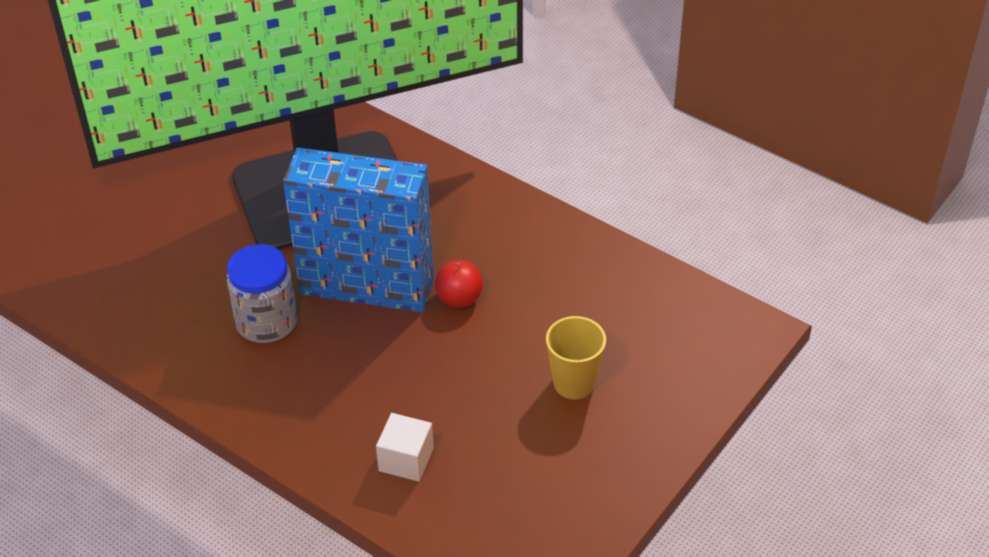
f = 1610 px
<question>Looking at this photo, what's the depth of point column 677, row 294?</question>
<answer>about 2.04m</answer>
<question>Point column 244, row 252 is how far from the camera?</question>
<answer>about 1.95m</answer>
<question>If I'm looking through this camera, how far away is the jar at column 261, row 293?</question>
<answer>about 1.93m</answer>
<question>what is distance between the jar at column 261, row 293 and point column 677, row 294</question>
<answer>about 0.52m</answer>
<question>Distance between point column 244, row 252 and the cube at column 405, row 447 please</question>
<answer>about 0.33m</answer>
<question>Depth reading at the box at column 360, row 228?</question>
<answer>about 1.93m</answer>
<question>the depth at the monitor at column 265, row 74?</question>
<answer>about 1.99m</answer>
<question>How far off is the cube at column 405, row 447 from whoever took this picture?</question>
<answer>about 1.82m</answer>
